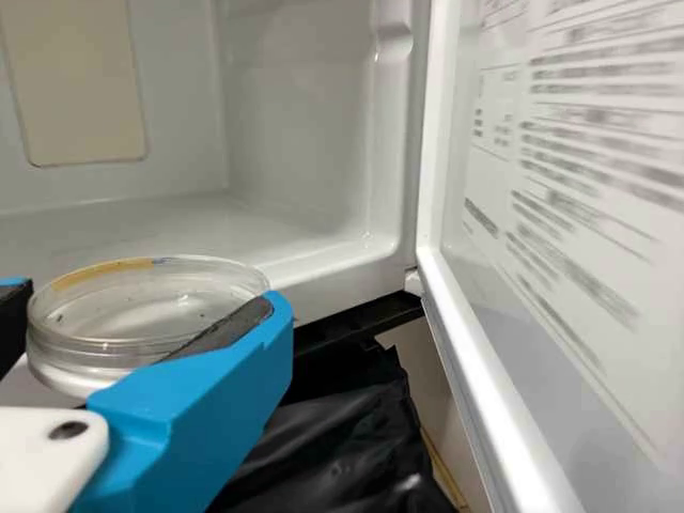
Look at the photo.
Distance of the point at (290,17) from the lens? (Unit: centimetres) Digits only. 38.7
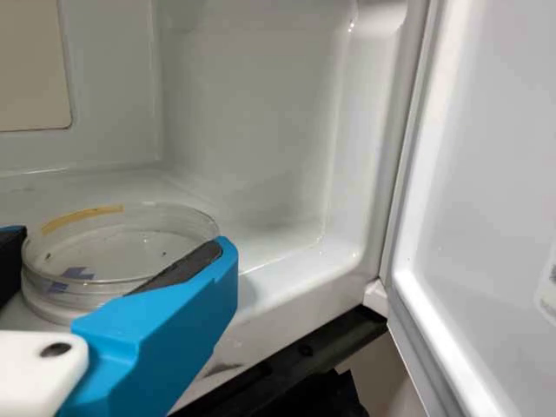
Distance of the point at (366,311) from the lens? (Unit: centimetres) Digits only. 22.4
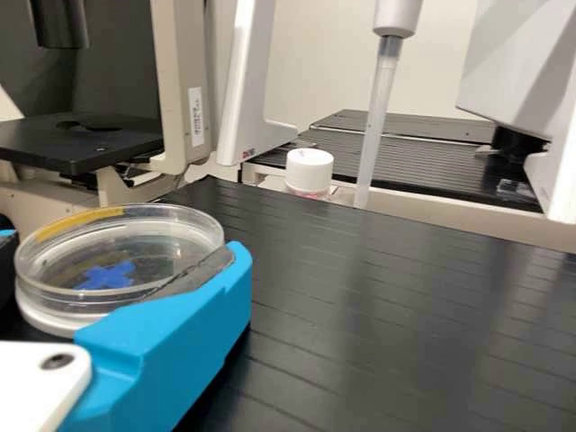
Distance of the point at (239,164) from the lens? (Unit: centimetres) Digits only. 45.8
